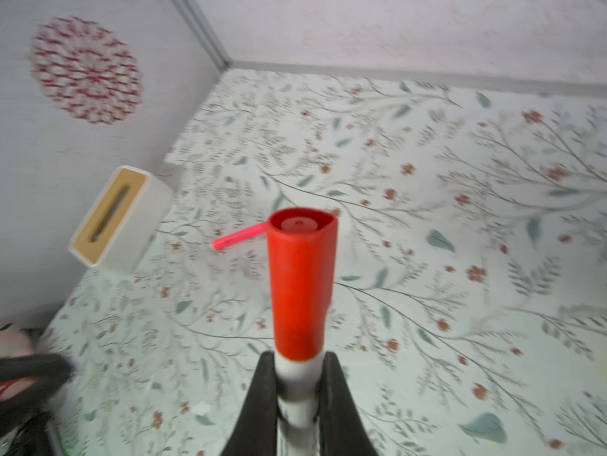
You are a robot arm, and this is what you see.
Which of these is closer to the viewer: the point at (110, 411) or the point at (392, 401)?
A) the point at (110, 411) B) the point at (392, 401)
B
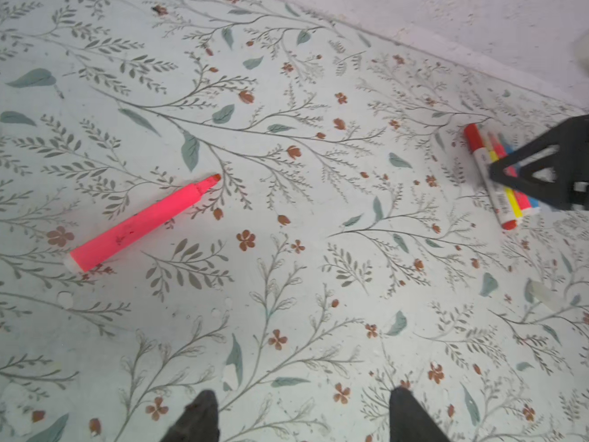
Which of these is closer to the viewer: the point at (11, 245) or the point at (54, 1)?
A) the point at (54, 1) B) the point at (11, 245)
B
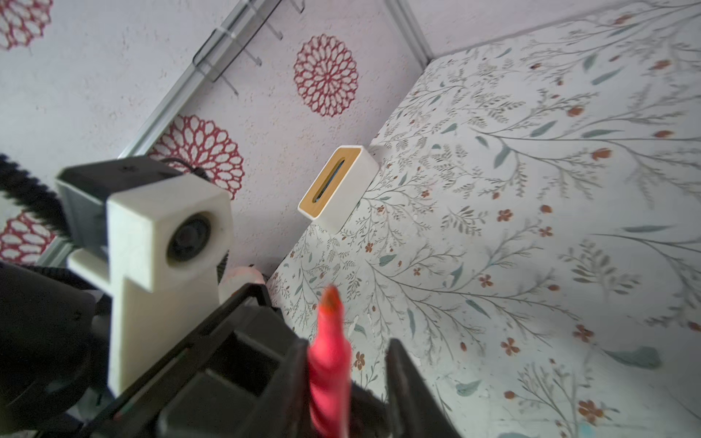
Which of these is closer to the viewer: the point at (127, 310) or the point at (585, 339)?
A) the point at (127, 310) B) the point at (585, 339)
A
